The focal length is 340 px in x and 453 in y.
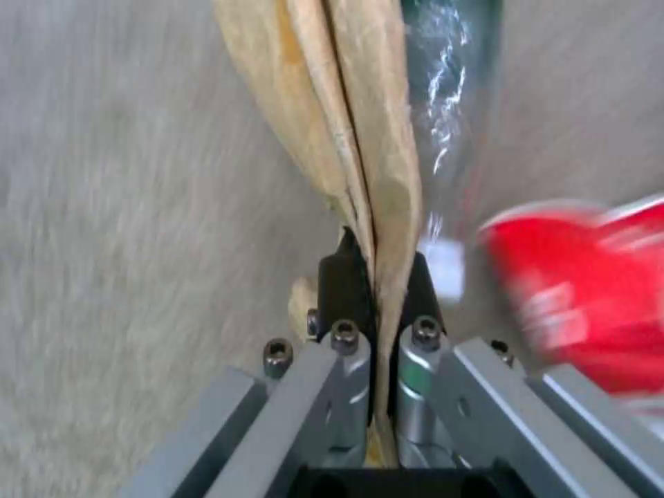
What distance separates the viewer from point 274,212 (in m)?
0.210

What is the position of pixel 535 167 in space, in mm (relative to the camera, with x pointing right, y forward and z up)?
(121, 200, 37)

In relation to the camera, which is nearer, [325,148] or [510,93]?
[325,148]

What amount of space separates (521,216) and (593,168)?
1.96 inches

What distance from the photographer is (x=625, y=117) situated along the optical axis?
20.1 cm

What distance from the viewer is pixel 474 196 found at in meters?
0.199

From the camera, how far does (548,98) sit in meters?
0.206

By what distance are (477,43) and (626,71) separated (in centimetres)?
9.1

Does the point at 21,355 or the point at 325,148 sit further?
the point at 21,355

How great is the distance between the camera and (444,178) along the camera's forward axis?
0.659 ft

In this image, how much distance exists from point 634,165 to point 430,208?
121 mm

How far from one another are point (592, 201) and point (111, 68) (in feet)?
1.053

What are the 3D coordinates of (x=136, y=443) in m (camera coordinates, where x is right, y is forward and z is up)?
(-0.115, 0.195, -0.084)

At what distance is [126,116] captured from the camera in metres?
0.230

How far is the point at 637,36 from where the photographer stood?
208 mm

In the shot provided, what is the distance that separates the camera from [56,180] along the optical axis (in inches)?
8.94

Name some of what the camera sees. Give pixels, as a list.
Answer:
- folded tan paper scrap (346, 124)
- blurred clear bottle (443, 89)
- red-and-white packet (588, 291)

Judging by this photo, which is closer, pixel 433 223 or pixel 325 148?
pixel 325 148
